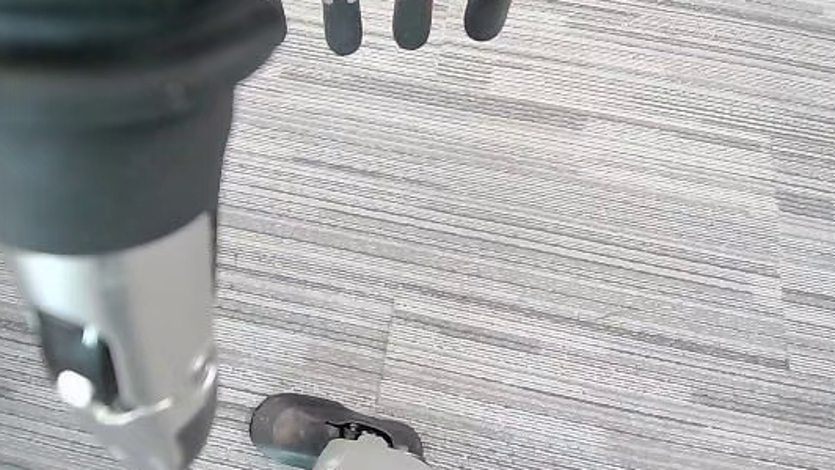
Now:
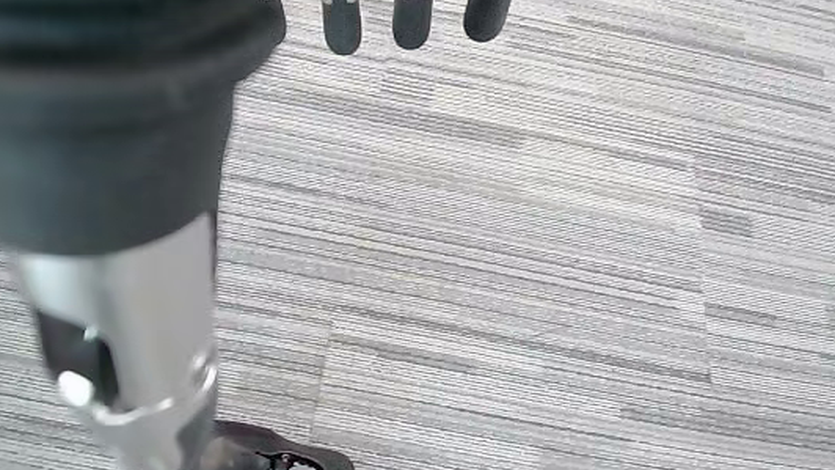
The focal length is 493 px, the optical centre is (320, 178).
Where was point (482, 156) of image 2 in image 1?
[543, 138]
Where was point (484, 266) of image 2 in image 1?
[545, 248]
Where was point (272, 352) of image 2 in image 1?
[337, 326]
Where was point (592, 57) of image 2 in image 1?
[657, 35]
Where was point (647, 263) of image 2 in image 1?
[719, 246]
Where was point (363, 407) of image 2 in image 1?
[426, 382]
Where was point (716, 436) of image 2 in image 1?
[795, 424]
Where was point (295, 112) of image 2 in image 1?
[351, 96]
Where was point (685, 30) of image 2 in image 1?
[758, 6]
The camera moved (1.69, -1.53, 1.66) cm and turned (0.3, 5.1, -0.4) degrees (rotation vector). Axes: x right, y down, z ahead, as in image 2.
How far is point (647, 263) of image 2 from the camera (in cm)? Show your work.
In image 1: (719, 246)
Lens distortion: small
Corrected for the turn = (719, 246) rotated by (-0.3, -5.1, 0.4) degrees = (651, 247)
Shift in y = 247 − 263 = -16 px
Pixels from centre = 247 − 178 = 69 px
Depth = (focal length × move down − pixels from centre × move ahead) ÷ shift = (493 × (-1.53) − 69 × 1.66) ÷ (-16) = (-754.29 − 114.54) ÷ (-16) = -868.83 ÷ (-16) = 54.3 cm
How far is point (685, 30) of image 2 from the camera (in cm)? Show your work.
In image 1: (758, 6)
Lens distortion: small
Corrected for the turn = (758, 6) rotated by (-0.3, -5.1, 0.4) degrees = (685, 23)
Shift in y = 23 − 30 = -7 px, too small to triangulate
Estimated depth ≈ 65.3 cm
